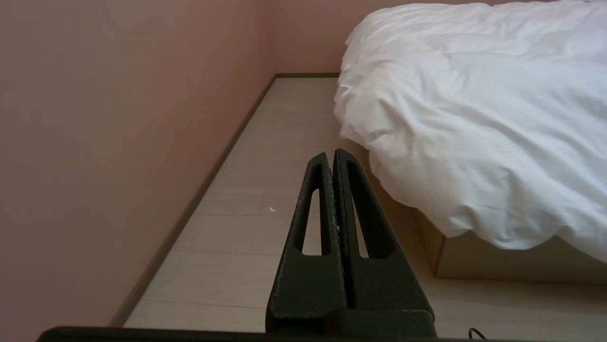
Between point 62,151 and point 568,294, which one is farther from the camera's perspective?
point 568,294

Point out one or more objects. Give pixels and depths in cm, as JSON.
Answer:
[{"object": "bed", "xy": [474, 263], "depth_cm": 84.5}]

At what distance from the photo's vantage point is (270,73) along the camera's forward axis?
260.1 cm

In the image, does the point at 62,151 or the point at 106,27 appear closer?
the point at 62,151

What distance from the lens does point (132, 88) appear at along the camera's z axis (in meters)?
0.84

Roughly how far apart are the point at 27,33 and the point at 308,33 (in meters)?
2.33

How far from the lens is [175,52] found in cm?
105.8

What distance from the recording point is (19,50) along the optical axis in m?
0.54

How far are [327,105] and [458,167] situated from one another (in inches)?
67.43

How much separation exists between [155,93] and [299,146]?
83.3 cm

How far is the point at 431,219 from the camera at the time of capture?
23.63 inches

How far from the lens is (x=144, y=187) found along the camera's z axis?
0.91 metres

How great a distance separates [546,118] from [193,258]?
0.98m

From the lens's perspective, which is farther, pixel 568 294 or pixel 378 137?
pixel 568 294

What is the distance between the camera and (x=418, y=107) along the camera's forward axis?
1.954 ft

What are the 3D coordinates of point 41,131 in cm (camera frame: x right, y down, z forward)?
(-50.0, -8.0, 57.8)

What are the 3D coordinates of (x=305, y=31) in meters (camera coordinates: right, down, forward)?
(0.000, -1.206, 2.610)

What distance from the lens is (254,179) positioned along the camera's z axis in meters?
1.39
